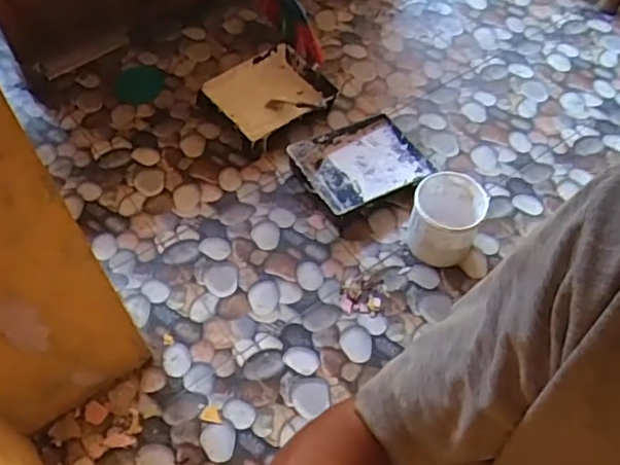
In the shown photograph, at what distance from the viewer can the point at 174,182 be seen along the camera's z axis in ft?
6.039

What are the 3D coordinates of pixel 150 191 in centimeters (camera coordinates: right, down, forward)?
(-47.2, -12.1, 184.0)

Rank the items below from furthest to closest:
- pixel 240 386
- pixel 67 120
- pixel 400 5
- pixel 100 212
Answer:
pixel 400 5 → pixel 67 120 → pixel 100 212 → pixel 240 386

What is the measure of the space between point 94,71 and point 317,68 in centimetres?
76.3

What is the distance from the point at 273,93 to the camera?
201.2 centimetres

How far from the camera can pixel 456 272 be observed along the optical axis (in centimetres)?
171.1

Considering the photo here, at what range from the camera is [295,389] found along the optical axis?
1.505 m

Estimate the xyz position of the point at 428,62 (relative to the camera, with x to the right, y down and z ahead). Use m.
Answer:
(0.424, -0.608, 2.211)

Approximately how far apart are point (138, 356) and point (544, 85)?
160.5cm

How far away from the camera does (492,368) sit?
291mm

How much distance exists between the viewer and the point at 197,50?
2193mm

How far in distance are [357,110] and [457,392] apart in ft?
5.840

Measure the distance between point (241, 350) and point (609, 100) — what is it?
58.69 inches

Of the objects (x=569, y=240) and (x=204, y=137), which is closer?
(x=569, y=240)

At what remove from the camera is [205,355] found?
1.552 meters

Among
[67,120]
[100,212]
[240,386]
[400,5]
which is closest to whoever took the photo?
[240,386]

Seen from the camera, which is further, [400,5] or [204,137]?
[400,5]

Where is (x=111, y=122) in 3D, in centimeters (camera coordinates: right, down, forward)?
(-64.1, -35.5, 200.4)

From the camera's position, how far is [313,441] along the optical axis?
350 mm

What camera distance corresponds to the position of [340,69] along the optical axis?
213.1 centimetres

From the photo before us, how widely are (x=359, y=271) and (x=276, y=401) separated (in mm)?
423

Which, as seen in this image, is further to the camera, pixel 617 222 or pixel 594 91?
pixel 594 91

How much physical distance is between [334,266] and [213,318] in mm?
358
